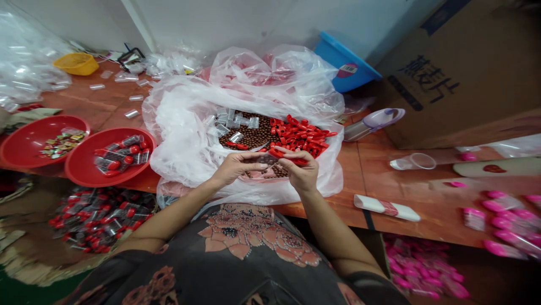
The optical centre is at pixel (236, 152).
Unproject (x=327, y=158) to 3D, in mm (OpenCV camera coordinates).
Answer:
(276, 23, 402)

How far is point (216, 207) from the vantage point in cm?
35.5

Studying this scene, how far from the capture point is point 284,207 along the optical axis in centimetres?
39.9

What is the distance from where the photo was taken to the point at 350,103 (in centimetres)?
59.6

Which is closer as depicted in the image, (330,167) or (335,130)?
(330,167)

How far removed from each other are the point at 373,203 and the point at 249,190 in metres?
0.377

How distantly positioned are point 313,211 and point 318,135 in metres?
0.321

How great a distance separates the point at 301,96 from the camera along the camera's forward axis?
0.446 m

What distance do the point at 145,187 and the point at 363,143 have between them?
0.817m

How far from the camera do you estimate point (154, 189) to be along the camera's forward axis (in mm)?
432

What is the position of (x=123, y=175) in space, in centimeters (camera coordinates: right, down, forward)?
(-37.5, 10.0, 43.8)

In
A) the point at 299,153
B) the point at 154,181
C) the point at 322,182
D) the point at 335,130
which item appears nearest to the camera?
the point at 299,153

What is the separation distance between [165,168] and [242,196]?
0.227 m

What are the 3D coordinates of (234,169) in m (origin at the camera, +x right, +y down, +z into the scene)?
(-0.005, 0.042, 0.259)

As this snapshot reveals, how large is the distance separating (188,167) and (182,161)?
0.028 meters

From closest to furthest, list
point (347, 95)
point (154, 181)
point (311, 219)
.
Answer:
point (311, 219) < point (154, 181) < point (347, 95)

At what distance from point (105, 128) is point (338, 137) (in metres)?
0.886

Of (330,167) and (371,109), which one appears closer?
(330,167)

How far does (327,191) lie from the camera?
37.7cm

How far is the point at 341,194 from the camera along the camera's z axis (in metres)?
0.420

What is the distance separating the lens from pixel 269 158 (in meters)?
0.285

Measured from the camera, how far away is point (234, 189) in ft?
1.211

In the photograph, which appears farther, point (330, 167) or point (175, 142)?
point (330, 167)
